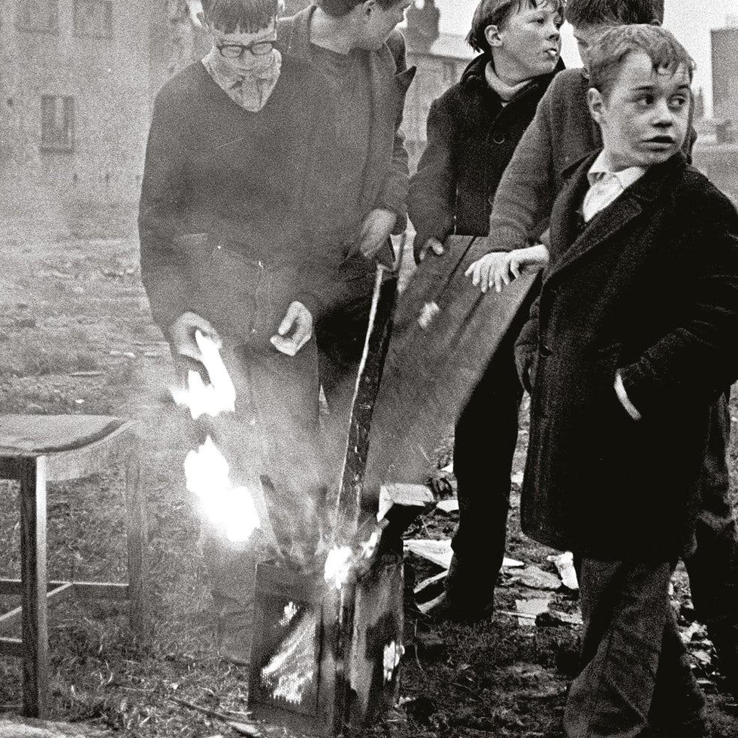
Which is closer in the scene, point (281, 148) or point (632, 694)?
point (632, 694)

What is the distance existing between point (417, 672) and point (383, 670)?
17.6 inches

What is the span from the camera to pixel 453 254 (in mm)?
4375

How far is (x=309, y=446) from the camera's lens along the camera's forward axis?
4.27m

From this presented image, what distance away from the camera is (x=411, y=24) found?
46.7m

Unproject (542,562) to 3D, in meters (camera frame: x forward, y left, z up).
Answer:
(5.34, -0.74, -0.83)

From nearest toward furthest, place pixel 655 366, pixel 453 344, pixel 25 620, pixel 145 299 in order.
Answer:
pixel 655 366 < pixel 25 620 < pixel 453 344 < pixel 145 299

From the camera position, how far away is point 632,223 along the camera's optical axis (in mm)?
3033

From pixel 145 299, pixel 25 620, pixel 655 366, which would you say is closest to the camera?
pixel 655 366

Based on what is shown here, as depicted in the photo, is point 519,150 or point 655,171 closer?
point 655,171

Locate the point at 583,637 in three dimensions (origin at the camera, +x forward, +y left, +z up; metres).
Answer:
(3.15, -0.54, -0.68)

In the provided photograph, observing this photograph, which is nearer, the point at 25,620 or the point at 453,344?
the point at 25,620

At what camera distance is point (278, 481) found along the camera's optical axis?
147 inches

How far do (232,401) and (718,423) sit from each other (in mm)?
1457

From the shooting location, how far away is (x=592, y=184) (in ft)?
10.7

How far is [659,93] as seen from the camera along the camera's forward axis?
305 centimetres

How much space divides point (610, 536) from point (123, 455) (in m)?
1.78

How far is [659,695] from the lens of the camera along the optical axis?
3397 mm

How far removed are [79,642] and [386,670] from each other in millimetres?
1168

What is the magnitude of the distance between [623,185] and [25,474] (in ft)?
6.07

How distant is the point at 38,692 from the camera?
361 centimetres

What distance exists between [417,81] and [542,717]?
4224 cm

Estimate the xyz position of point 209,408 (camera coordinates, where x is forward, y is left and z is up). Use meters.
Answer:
(3.81, 0.49, -0.12)
